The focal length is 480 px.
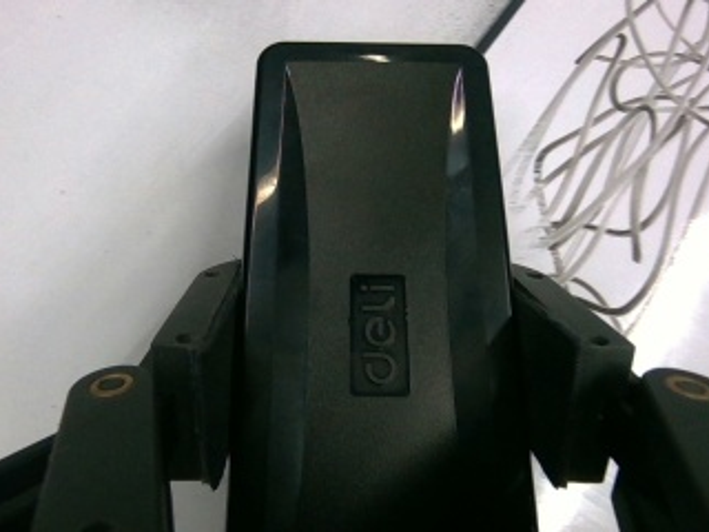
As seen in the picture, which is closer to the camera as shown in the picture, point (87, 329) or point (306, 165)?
point (306, 165)

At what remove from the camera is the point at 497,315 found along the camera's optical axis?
0.079 m

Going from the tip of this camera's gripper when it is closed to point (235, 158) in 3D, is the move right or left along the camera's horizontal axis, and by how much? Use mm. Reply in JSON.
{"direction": "left", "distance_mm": 36}

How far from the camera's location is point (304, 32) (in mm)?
146

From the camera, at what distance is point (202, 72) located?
0.141 m

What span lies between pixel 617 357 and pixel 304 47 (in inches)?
2.82

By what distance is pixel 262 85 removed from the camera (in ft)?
0.281

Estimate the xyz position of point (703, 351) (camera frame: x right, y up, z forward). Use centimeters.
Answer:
(8.0, -2.0, 11.5)

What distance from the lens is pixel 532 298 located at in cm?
8.1

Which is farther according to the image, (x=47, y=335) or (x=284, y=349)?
(x=47, y=335)

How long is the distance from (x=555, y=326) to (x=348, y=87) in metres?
0.053

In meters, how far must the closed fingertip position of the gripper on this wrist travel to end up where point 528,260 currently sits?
0.041

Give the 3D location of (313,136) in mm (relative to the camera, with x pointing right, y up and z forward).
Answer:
(-7, 23, 83)

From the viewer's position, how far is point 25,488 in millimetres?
58

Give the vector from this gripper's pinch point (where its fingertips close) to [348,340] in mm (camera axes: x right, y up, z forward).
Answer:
(-4, -4, -38)

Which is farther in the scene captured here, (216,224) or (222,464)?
(216,224)

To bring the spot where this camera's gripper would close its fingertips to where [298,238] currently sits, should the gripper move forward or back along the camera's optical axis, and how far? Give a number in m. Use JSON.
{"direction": "back", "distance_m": 0.035}

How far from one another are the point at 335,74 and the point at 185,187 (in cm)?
6.3

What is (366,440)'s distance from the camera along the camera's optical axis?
7.2 cm

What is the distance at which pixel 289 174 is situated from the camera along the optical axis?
0.082 metres

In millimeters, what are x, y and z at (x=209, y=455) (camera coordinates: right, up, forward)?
(-21, -27, 68)

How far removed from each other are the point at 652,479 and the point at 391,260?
44mm

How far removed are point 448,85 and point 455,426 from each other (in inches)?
2.30

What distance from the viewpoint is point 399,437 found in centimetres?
7.3
